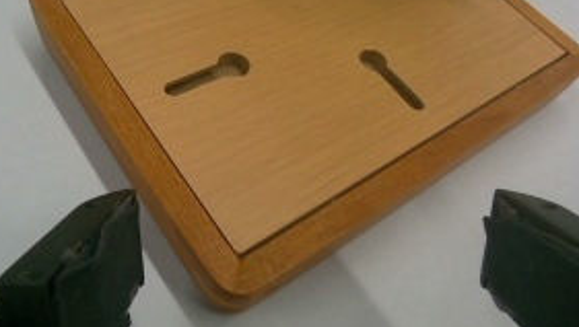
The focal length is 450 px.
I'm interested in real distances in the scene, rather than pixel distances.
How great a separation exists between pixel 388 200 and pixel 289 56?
0.057m

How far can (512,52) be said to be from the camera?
17.2cm

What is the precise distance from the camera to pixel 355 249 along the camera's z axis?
14.0 centimetres

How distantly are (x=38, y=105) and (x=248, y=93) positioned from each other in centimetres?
7.0

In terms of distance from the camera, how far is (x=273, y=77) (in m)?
0.141

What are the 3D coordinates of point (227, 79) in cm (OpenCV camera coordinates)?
(-1.9, -2.6, 13.7)

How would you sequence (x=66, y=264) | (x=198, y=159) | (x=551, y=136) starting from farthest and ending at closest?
(x=551, y=136)
(x=198, y=159)
(x=66, y=264)

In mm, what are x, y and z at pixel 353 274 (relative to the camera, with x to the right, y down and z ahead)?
(19, 34, 136)

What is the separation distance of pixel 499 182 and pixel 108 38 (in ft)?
0.468

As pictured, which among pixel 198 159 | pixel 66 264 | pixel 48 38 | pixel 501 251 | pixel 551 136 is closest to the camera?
pixel 66 264

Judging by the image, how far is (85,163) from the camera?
0.137m

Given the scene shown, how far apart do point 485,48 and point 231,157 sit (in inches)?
4.24

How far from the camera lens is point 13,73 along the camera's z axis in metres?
0.148

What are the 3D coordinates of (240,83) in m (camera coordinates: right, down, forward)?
(-0.015, -0.024, 0.137)

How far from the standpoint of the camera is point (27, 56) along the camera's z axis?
15.3 cm

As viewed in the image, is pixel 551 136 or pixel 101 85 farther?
pixel 551 136

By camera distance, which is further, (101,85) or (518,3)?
(518,3)

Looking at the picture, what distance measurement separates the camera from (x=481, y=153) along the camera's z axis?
172mm

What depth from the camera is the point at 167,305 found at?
120 millimetres

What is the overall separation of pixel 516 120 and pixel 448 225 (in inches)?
1.73

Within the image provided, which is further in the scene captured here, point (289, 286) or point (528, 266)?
point (289, 286)

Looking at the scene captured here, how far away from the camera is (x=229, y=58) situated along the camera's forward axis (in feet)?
0.475

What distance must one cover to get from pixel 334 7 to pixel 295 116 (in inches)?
2.13
